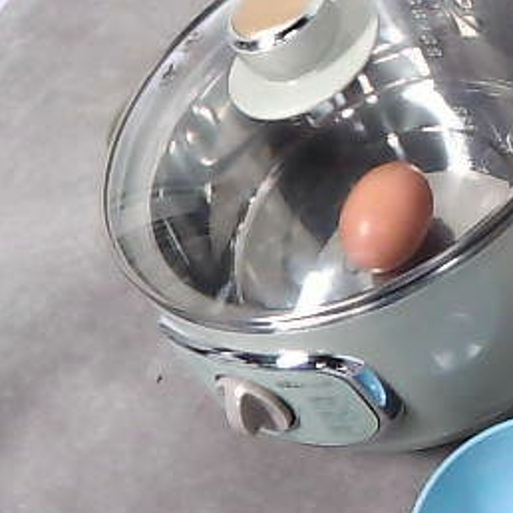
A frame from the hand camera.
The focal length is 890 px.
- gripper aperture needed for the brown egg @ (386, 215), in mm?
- 43 mm.
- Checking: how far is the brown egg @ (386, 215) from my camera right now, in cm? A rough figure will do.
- 42 cm.
